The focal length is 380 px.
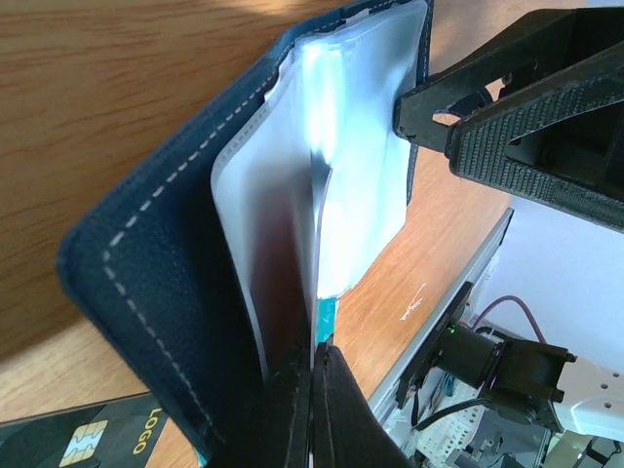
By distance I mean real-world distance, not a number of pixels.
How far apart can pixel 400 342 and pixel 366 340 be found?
0.353 feet

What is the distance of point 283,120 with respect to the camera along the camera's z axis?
3.76 inches

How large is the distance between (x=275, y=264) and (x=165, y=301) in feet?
0.109

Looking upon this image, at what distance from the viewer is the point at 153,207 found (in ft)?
0.237

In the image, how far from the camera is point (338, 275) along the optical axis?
0.511 feet

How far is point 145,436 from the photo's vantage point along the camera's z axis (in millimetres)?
113

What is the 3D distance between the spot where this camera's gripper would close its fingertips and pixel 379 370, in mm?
258

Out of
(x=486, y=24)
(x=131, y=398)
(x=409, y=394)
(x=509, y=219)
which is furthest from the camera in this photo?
(x=509, y=219)

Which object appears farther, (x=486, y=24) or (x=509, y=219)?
(x=509, y=219)

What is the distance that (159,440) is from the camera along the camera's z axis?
12.0cm

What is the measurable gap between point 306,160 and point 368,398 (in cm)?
29.3

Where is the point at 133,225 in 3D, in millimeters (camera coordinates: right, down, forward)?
(-32, -1, 69)

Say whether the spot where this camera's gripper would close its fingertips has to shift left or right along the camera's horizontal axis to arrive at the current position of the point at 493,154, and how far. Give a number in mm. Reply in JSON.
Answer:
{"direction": "right", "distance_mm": 52}

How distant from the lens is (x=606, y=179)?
4.90 inches

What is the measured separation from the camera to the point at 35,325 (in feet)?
0.241

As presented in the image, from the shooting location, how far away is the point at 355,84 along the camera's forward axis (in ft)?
0.366

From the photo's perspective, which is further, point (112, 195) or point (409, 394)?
point (409, 394)

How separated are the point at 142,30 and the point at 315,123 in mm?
50

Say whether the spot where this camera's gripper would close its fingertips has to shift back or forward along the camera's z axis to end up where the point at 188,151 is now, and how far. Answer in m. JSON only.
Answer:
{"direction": "back", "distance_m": 0.018}

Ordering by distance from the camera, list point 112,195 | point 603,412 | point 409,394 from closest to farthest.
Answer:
point 112,195 < point 603,412 < point 409,394

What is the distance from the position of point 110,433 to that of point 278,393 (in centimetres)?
6.3

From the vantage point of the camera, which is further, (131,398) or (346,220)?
(346,220)

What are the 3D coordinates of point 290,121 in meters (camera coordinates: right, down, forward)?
(-0.005, -0.028, 0.098)

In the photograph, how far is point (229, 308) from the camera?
0.094 m

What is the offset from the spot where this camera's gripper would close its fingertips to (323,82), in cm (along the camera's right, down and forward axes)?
(0.3, -7.3, 0.6)

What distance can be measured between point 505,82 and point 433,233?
0.483 feet

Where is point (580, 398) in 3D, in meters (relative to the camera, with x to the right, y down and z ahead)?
(0.263, 0.161, 0.365)
